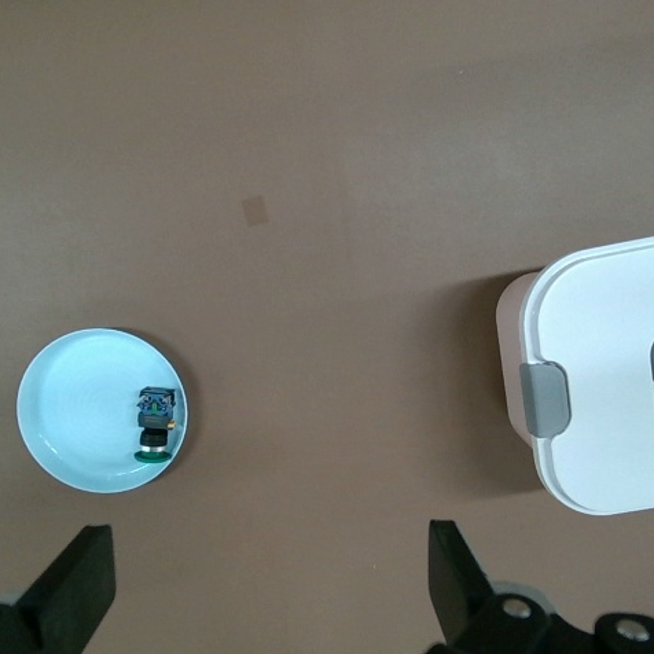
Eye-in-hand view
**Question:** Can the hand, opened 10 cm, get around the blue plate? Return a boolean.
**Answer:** false

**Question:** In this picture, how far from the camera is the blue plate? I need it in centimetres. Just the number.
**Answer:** 59.0

